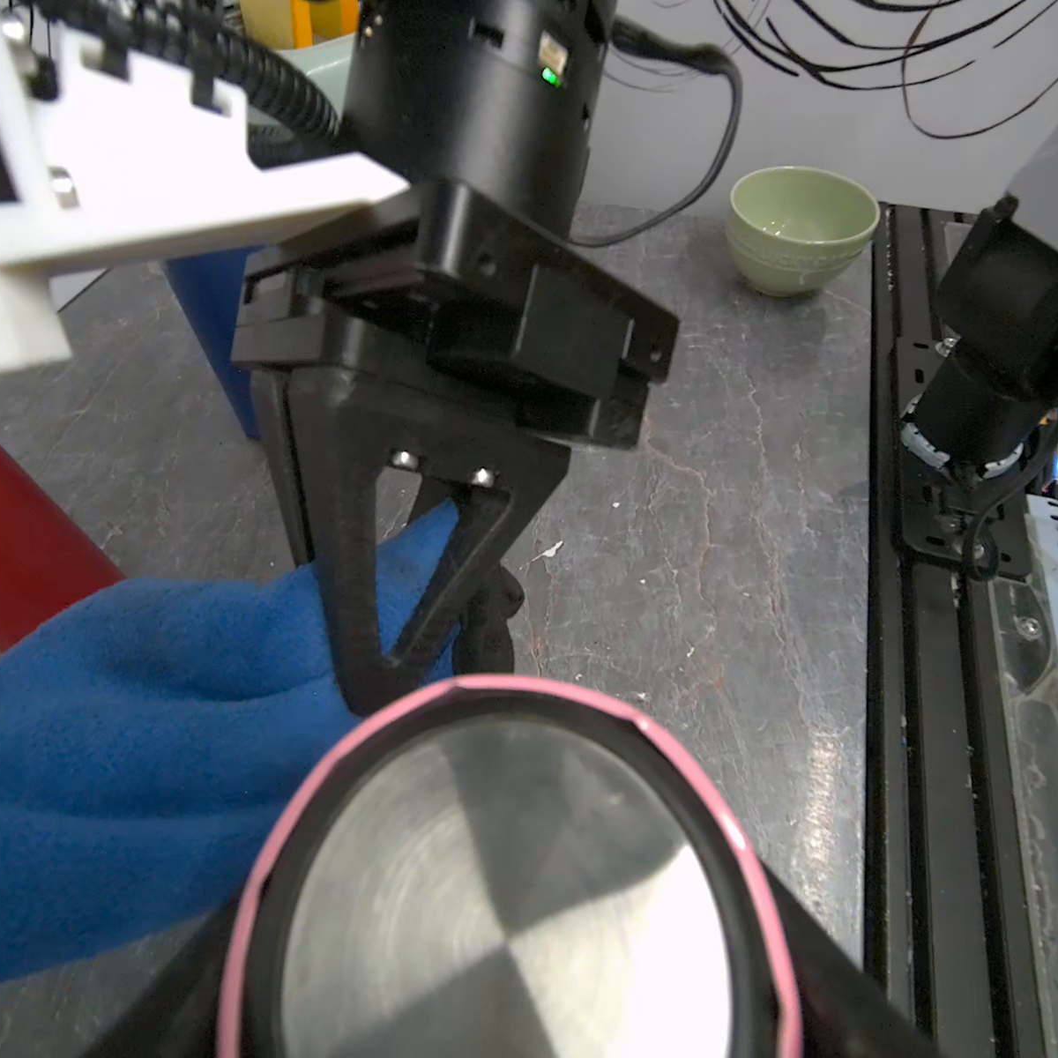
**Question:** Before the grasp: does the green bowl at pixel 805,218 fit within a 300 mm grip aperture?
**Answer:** Yes

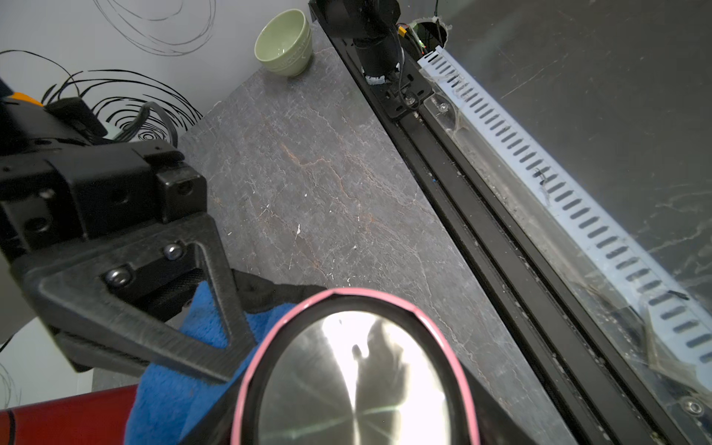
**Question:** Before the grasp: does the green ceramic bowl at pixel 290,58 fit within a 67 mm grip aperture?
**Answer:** No

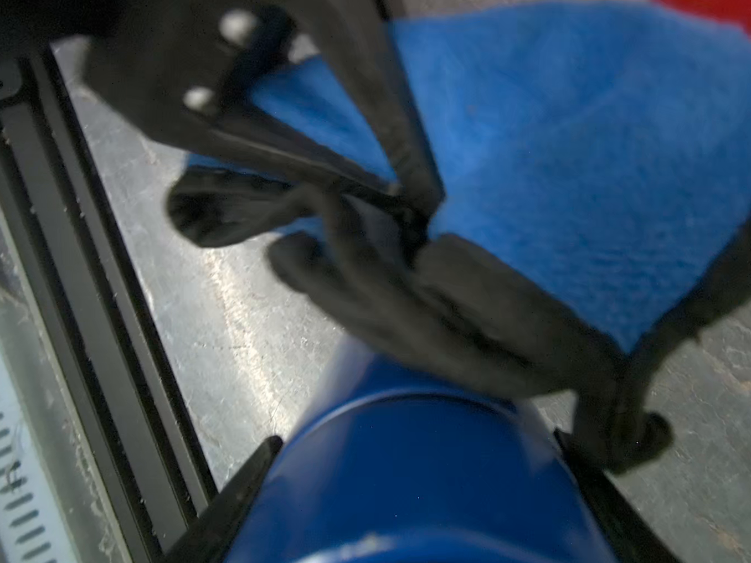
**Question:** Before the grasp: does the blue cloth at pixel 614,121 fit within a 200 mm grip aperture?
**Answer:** Yes

